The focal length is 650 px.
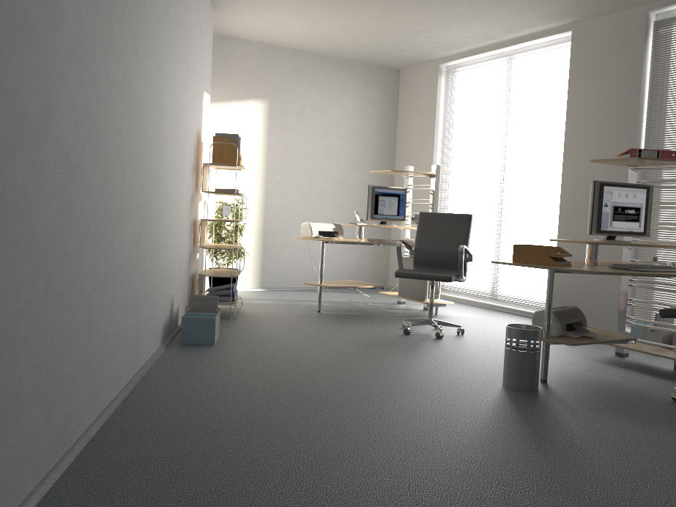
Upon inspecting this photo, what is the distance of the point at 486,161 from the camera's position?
7553 millimetres

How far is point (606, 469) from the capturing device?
8.84 feet

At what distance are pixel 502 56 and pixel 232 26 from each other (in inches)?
121

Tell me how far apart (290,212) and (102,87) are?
545cm

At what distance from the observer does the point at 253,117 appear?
7.78m

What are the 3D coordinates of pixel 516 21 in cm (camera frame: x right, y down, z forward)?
(178, -231, 650)

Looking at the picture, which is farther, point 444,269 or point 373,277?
point 373,277

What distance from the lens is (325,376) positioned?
3.96 m

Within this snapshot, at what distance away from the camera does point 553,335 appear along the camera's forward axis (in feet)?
13.6

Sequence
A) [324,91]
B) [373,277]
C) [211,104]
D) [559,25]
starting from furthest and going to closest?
[373,277] > [324,91] > [211,104] > [559,25]

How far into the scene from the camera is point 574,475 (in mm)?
2603

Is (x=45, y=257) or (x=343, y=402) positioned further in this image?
(x=343, y=402)

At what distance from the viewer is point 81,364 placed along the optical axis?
2610mm

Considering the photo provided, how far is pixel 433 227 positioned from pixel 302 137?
2.89 m

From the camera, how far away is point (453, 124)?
27.0ft

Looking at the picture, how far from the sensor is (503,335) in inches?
226

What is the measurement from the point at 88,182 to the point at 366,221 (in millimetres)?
6329

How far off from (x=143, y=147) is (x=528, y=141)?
16.0 feet

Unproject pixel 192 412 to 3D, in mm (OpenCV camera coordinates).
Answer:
(-703, 764, 3123)

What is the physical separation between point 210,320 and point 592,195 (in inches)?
111

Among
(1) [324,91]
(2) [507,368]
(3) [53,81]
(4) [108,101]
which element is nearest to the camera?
(3) [53,81]

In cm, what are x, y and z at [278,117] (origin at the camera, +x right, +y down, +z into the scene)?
(-73, -167, 795)

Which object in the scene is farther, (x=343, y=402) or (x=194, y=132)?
(x=194, y=132)
